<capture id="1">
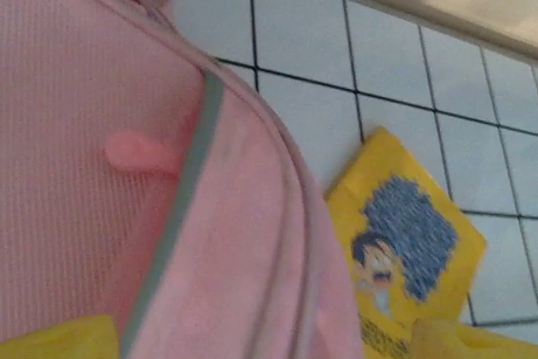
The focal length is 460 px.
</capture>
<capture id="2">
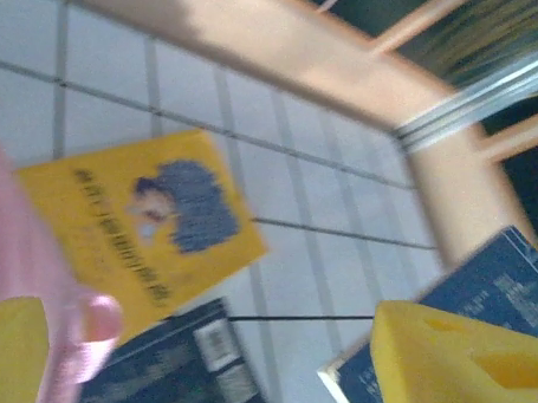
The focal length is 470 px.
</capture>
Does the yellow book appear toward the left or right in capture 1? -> right
